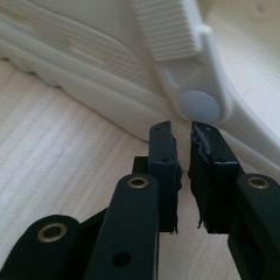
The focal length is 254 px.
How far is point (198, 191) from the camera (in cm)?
8.8
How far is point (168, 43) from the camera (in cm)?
7.8
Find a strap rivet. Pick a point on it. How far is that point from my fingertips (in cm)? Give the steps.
Where the fingertips would meet: pixel (179, 144), depth ≈ 11.2 cm
Strap rivet: pixel (201, 105), depth ≈ 9.0 cm
Ahead = object depth − fingertip depth = 9.0 − 11.2 = -2.2 cm
Right of the fingertips ≈ 0.6 cm
Down from the fingertips ≈ -1.4 cm
Distance = √(ahead² + right² + down²) = √((-2.2)² + 0.6² + (-1.4)²) = 2.7 cm
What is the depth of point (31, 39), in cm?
12.3
